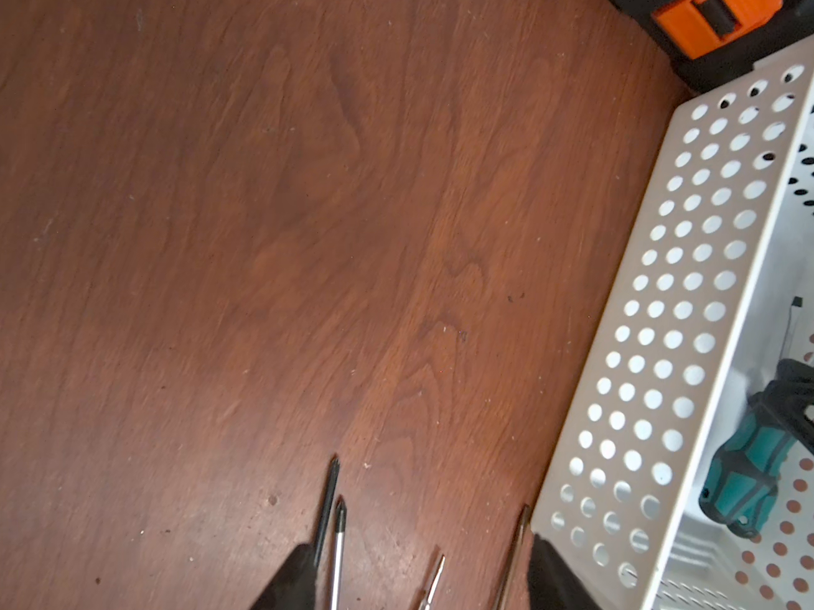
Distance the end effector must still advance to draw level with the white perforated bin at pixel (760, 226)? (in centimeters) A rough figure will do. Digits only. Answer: 12
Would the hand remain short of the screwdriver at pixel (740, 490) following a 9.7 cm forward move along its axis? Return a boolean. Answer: true
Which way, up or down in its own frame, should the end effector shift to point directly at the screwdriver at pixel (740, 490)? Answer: down
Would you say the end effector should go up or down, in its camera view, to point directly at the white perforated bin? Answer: up
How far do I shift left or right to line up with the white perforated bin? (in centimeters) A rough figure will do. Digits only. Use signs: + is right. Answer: 15
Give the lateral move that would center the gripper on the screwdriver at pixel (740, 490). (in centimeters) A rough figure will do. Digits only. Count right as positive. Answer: 22
